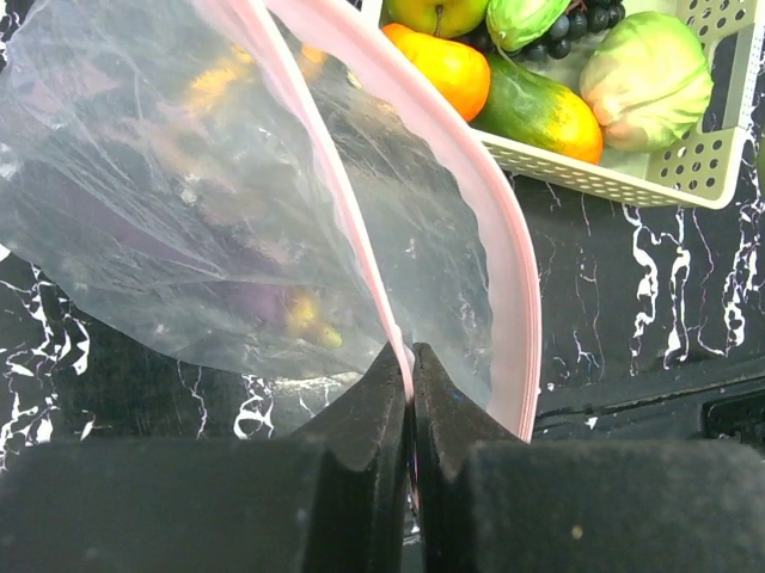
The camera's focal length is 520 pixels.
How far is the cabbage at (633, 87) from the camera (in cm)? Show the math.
True size ≈ 8.6 cm
Opposite edges: (593, 108), (703, 53)
Size in pixels = √((703 − 593)² + (108 − 53)²) = 123 px
Depth = focal length × true size / size in pixels = 520 × 8.6 / 123 = 36.4 cm
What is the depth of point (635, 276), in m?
0.46
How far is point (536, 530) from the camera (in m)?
0.03
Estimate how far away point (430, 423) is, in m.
0.09
